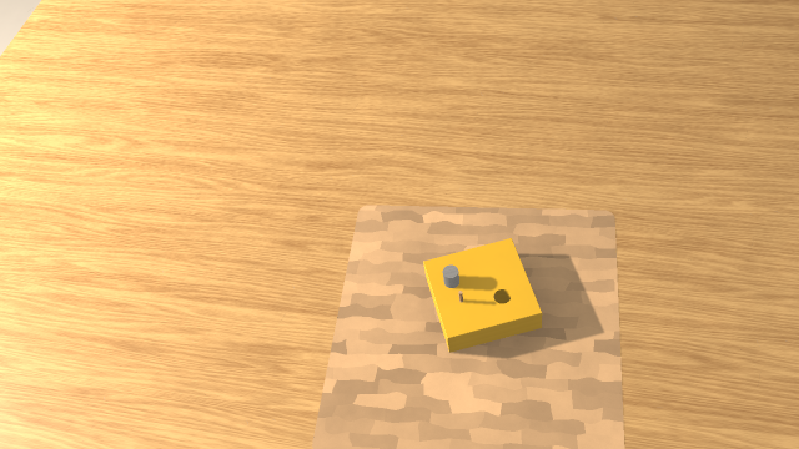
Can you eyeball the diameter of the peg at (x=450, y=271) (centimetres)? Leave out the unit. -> 2.1
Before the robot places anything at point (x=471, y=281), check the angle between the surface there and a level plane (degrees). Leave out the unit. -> 0
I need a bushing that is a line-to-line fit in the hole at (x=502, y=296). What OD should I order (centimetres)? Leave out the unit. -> 2.2
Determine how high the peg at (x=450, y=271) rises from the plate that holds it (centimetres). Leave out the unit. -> 2.4
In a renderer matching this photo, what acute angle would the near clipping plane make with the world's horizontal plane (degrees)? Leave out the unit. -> 38
